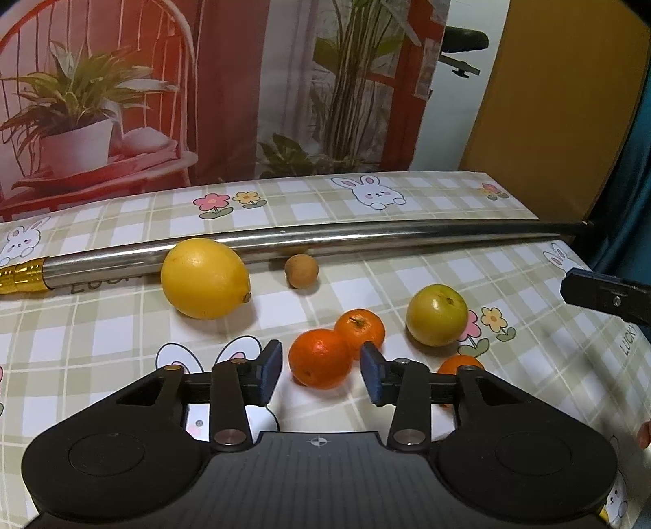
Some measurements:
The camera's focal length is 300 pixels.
Operator: Check which of the small brown fruit at (301, 272) and the yellow-green fruit at (438, 313) is farther from the camera.
Robot: the small brown fruit
Operator: Given the lemon and the long metal pole, return the one farther from the camera.
Robot: the long metal pole
Operator: I want to know how far the checked tablecloth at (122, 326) is from the camera.
Robot: 18.7 cm
Operator: How far does the lemon at (206, 279) sit from the small brown fruit at (301, 272)?
Robot: 7.6 cm
Operator: Edge to edge, how wide is the small brown fruit at (301, 272)?
Robot: 2.6 cm
